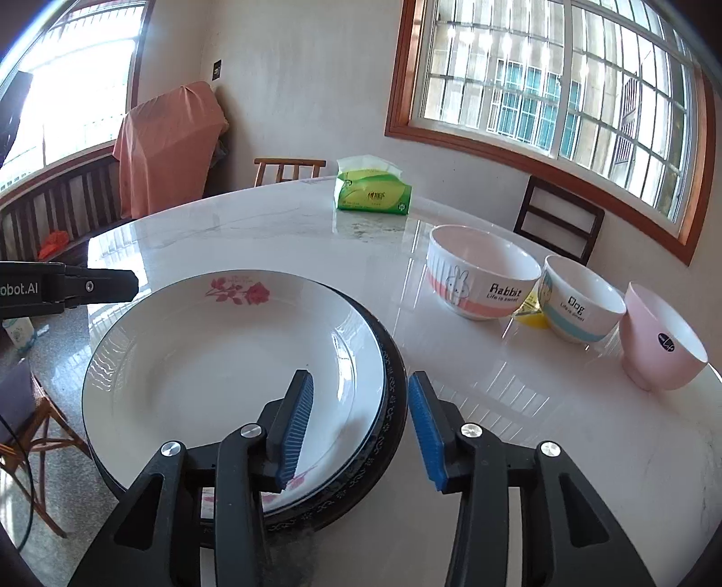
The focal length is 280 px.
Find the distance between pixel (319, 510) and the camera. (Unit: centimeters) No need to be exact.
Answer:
8 cm or so.
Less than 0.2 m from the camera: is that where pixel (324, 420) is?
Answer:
Yes
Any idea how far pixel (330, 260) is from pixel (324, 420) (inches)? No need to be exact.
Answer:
Close to 8 in.
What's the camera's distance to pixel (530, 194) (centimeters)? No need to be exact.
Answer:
Pixel (530, 194) sits about 88 cm away.
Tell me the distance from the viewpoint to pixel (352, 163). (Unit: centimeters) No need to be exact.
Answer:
Depth: 47 cm.
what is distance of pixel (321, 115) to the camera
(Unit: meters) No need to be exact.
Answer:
It's 1.29 m away.
